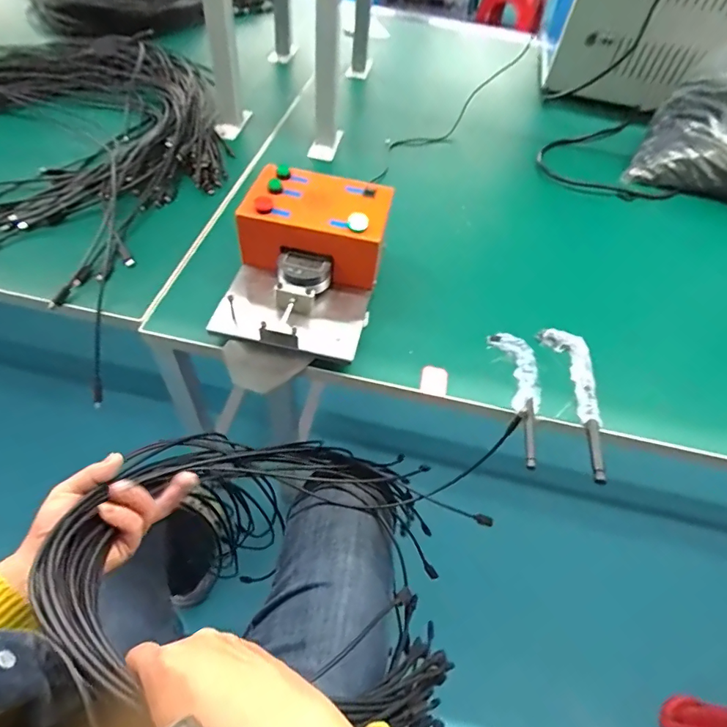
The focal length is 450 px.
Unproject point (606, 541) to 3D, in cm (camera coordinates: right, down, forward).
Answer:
(75.1, 55.2, 140.4)

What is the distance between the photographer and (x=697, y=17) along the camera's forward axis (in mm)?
856

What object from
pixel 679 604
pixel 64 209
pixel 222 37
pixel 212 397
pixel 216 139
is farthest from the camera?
pixel 679 604

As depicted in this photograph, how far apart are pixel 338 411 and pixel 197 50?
3.047 ft

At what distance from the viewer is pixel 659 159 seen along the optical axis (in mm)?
761

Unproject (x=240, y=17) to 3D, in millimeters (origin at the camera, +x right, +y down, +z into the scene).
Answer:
(-308, -870, 1141)

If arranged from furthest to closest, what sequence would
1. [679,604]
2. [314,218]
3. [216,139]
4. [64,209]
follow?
[679,604]
[216,139]
[64,209]
[314,218]

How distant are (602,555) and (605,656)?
34.2 centimetres

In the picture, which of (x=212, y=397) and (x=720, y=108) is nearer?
(x=720, y=108)

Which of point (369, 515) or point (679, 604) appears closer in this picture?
point (369, 515)

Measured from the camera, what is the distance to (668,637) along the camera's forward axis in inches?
55.18

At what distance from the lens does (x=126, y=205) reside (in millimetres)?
589

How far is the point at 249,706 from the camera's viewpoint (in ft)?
0.730

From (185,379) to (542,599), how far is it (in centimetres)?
135.6

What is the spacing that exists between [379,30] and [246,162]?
2.159 ft

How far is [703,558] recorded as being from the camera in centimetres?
133.9

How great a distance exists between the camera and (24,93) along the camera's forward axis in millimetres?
785

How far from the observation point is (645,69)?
92.2 cm

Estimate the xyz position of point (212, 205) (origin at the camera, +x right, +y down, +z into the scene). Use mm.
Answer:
(-208, -219, 629)

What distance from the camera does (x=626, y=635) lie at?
1444mm

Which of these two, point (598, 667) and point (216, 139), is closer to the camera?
point (216, 139)

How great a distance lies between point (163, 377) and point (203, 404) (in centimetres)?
12.8

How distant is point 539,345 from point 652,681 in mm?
1498
